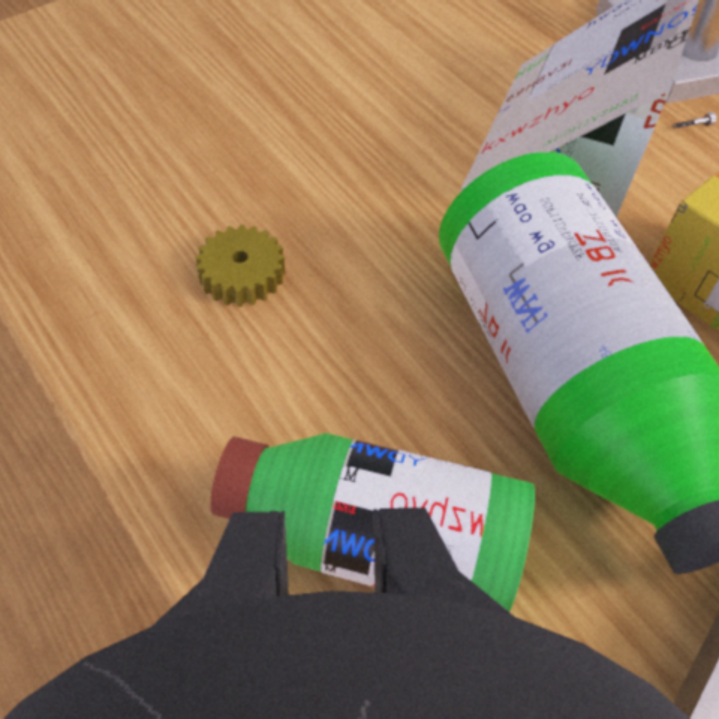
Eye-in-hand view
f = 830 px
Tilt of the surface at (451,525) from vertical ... 73°
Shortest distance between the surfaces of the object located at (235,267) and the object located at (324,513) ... 8.5 cm
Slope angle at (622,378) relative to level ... 25°
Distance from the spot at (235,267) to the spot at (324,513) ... 14.6 cm
